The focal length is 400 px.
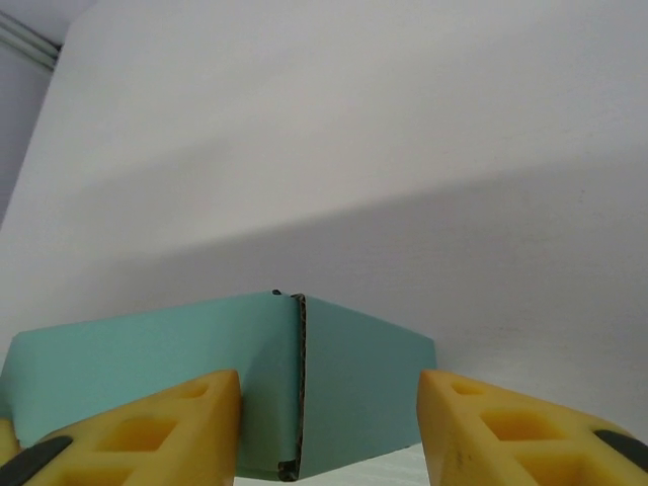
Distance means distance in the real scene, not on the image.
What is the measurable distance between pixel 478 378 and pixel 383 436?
0.194 ft

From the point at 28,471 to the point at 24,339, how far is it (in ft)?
0.396

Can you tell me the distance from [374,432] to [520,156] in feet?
0.438

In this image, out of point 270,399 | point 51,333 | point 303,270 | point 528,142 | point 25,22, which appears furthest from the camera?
point 25,22

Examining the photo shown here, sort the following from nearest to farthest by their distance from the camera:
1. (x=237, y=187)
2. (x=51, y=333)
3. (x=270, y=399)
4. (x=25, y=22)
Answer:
1. (x=270, y=399)
2. (x=51, y=333)
3. (x=237, y=187)
4. (x=25, y=22)

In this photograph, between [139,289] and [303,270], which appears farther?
[139,289]

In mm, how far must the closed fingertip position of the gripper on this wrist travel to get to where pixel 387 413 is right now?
37

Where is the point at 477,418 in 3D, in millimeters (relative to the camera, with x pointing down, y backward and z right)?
(31, -69, 27)

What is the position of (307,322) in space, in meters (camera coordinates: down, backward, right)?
(0.019, -0.095, -0.005)

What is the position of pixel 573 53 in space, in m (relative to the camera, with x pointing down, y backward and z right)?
(-0.085, -0.177, 0.112)

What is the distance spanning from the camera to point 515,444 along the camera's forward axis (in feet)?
0.201

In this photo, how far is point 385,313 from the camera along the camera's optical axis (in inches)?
7.31

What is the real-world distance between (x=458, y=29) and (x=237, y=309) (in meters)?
0.200

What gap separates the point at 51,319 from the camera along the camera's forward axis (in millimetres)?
350

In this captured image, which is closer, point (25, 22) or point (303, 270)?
point (303, 270)

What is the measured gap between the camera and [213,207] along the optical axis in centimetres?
27.8

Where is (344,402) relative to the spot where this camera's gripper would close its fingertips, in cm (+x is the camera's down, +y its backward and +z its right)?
(0.6, -0.8, 0.4)

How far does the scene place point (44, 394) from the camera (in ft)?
0.445

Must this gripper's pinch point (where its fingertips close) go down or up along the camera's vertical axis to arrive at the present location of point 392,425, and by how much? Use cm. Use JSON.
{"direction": "down", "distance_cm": 2.2}

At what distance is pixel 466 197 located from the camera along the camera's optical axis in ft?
0.597

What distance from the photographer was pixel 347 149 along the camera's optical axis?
0.229m

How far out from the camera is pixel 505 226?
0.554ft

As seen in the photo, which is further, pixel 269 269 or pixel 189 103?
pixel 189 103

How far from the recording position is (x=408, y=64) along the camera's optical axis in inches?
8.85

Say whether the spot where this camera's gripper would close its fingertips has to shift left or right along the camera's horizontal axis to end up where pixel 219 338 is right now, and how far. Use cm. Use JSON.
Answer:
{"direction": "left", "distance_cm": 2.8}

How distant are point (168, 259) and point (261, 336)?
0.217m

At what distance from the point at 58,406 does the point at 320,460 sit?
0.095 meters
